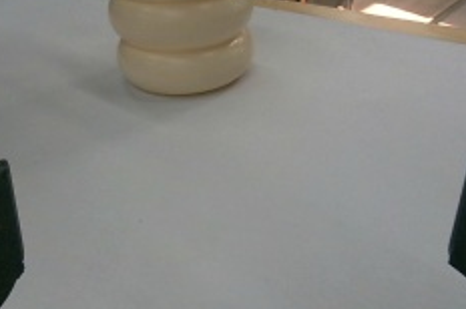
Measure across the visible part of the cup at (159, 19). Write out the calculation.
Actual size ≈ 9.2 cm
Opposite edges: (111, 19), (248, 19)
Size in pixels = 248 - 111 = 137 px
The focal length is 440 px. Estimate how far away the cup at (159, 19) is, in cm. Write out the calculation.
Distance = focal length × actual size / size in pixels = 440 × 9.2 / 137 = 29.5 cm
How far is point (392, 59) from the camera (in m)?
0.342
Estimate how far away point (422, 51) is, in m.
0.353
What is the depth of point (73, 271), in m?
0.189
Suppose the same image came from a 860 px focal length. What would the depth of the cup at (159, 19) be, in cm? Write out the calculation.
Distance = focal length × actual size / size in pixels = 860 × 9.2 / 137 = 57.8 cm
